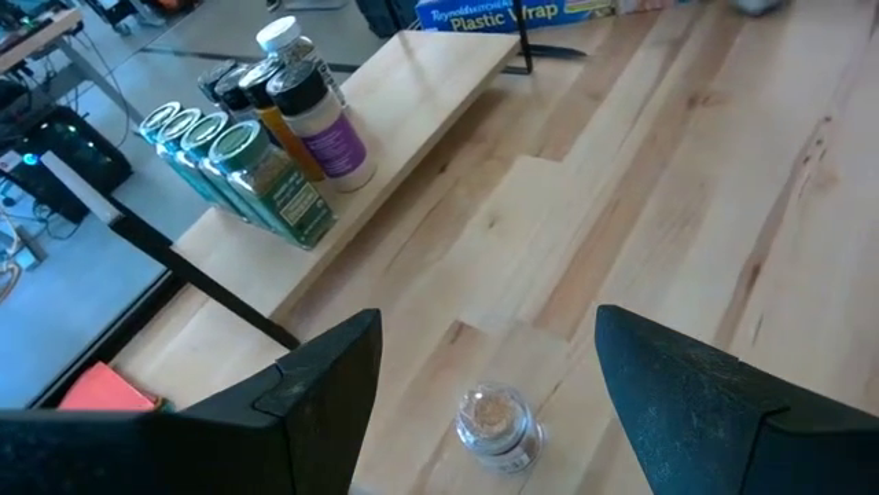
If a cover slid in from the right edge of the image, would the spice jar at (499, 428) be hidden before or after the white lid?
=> before
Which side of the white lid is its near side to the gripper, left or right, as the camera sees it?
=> right
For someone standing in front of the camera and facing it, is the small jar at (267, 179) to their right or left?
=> right
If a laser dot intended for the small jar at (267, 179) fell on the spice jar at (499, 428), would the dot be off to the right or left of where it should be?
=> right
